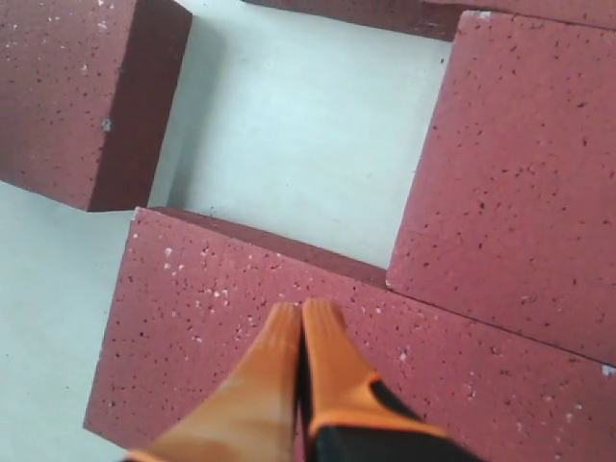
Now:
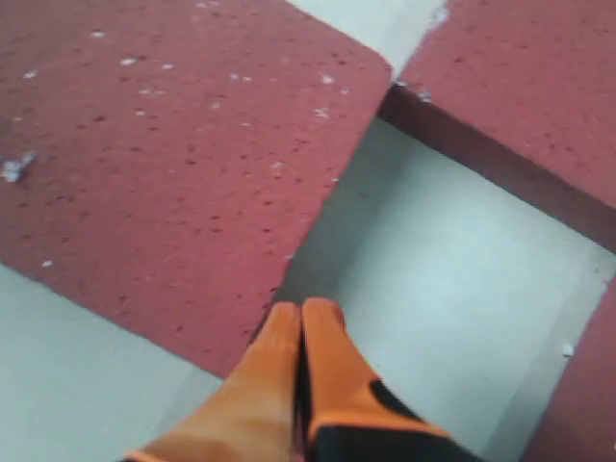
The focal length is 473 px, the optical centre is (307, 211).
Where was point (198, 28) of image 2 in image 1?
out of view
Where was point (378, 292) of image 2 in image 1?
[274, 130]
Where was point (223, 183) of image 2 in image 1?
[110, 64]
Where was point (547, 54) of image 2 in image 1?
out of view
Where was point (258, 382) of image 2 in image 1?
on the gripper
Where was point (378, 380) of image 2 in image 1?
on the gripper
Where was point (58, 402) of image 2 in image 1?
[91, 260]
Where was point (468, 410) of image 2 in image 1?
[362, 202]
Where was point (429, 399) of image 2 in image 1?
[330, 201]
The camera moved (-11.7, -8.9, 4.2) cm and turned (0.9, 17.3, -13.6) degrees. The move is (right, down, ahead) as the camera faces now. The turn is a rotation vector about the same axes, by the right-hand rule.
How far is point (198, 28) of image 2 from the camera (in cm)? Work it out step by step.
In image 1: out of view, so can't triangulate
Depth ≈ 16.2 cm
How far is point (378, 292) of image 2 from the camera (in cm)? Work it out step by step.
In image 1: (274, 130)
Lens distortion: small
Without the rotation = (274, 130) rotated by (-0.9, -17.3, 13.6) degrees = (146, 109)
Shift in x = 146 − 378 = -232 px
Pixels from centre = 146 − 307 = -161 px
Depth = (focal length × move right − pixels from centre × move ahead) / shift = (473 × (-11.7) − (-161) × 4.2) / (-232) = (-5534.1 − (-676.2)) / (-232) = -4857.9 / (-232) = 20.9 cm
